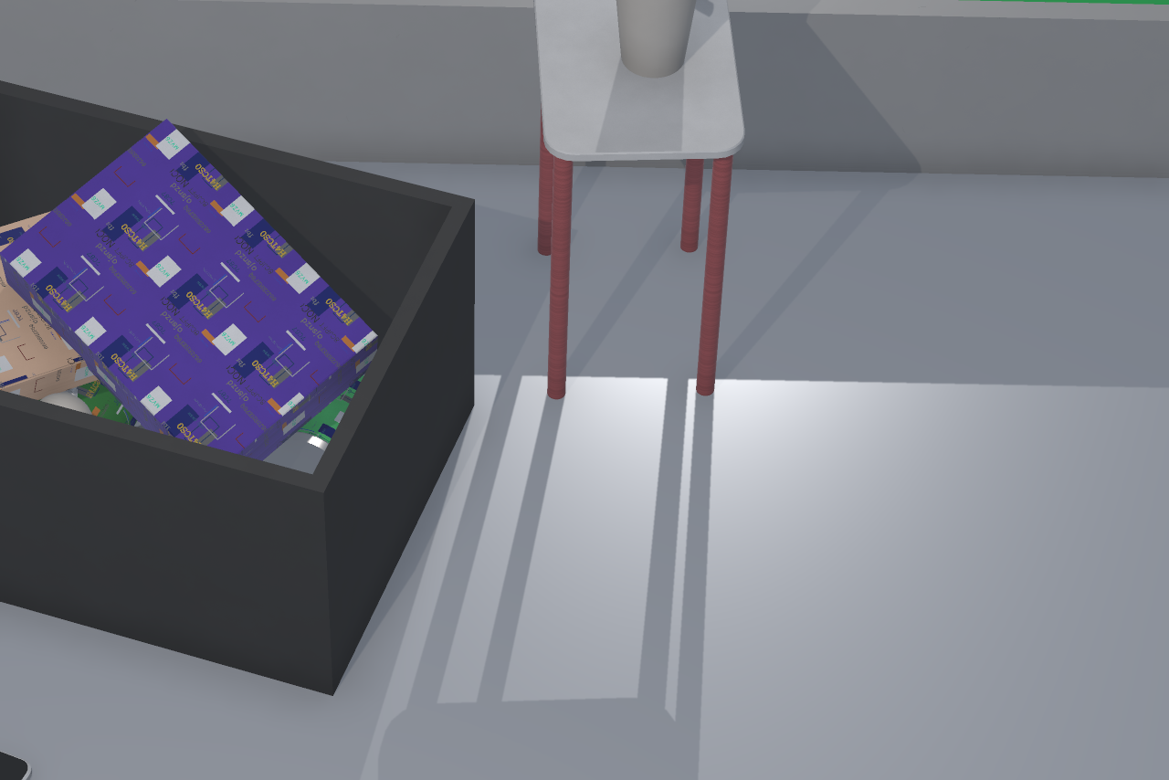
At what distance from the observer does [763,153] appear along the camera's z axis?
9.001 feet

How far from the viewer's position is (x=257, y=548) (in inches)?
89.39

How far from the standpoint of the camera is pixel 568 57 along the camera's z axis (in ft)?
7.980

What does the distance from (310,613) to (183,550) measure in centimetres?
9.8

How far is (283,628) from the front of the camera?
2.327 metres

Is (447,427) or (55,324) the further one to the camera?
(447,427)

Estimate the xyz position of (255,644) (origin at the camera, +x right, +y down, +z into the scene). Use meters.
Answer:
(-0.234, 0.180, 2.351)

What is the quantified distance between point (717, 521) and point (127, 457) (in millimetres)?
478

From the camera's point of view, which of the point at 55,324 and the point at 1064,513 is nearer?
the point at 55,324

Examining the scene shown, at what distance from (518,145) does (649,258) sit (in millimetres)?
156

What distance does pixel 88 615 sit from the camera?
239.2 centimetres

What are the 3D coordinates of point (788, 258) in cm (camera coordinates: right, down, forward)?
(16.5, -10.6, 268.0)

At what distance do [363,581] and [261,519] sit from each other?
142 mm

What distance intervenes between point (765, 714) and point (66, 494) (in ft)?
1.700

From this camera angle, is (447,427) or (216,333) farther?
(447,427)

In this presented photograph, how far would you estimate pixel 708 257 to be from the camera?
246.7cm

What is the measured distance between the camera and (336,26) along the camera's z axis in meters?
2.643

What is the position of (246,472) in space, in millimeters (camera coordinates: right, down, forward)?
(-226, 55, 2215)

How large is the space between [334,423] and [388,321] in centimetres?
14.3

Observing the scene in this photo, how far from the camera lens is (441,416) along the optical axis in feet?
8.097

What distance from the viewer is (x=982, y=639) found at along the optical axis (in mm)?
2416
